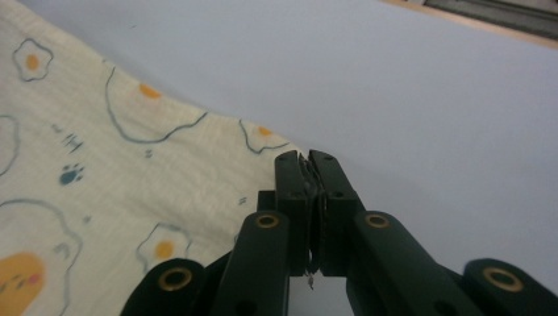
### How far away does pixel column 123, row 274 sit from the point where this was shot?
Roughly 131 mm

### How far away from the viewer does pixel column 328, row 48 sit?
Roughly 223 mm

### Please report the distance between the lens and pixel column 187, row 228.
Roughly 144 mm

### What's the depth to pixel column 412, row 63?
Roughly 209 mm

